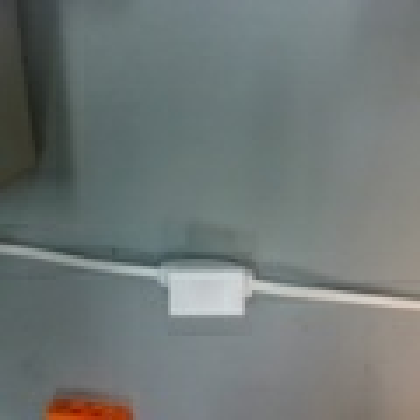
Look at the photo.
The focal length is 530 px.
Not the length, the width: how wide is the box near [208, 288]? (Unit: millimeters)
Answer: 33 millimeters.
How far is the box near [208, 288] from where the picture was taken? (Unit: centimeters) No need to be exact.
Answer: 31 centimeters.
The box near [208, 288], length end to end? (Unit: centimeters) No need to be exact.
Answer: 5 centimeters.
